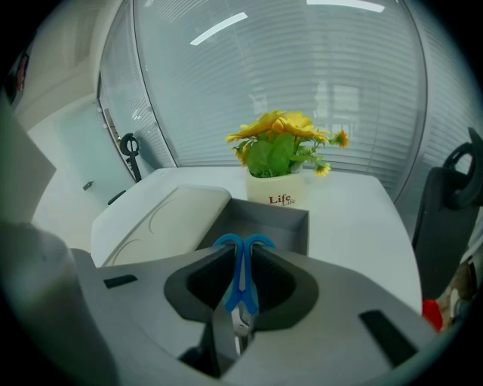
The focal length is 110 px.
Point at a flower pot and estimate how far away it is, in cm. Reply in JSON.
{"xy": [275, 194], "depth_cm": 18.8}
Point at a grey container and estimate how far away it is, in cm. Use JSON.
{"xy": [290, 226], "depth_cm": 16.7}
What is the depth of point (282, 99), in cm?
24.6
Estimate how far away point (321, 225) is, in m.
0.172
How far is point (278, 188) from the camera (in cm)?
18.2
